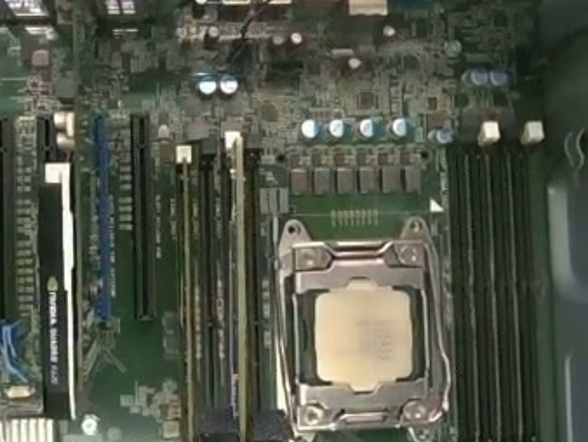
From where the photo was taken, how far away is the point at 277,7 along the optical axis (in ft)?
0.982

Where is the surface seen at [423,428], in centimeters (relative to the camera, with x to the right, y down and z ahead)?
(5.6, 9.2, 32.5)

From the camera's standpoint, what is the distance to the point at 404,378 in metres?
0.320

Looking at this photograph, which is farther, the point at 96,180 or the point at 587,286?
the point at 587,286

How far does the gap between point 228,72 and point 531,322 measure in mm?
178

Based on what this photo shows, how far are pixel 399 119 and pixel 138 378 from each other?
163mm

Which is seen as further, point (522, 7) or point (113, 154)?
point (522, 7)

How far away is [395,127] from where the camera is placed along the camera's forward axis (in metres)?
0.316

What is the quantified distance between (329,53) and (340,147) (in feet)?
0.142

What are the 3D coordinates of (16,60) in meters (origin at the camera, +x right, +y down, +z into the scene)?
(-0.123, -0.072, 0.290)

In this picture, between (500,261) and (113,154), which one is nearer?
(113,154)

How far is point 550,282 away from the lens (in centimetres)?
33.9

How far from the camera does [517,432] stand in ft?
1.089

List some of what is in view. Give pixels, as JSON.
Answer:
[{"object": "ram", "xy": [246, 324]}]

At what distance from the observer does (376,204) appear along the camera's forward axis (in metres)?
0.321

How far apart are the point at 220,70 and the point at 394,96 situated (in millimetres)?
81

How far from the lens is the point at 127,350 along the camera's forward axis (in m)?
0.301

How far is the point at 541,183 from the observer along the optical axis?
33.7cm
